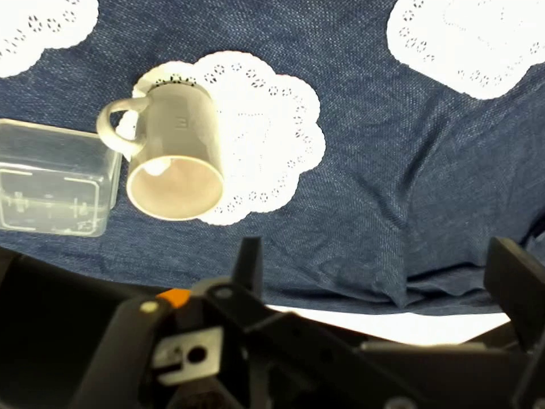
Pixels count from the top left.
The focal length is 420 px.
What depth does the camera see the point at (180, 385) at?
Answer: roughly 114 mm
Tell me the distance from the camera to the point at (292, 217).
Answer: roughly 662 mm
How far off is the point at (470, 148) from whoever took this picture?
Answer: roughly 596 mm
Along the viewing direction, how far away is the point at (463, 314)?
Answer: roughly 1017 mm
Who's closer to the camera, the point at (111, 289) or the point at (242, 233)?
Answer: the point at (242, 233)
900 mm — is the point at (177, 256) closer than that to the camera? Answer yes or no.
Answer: yes
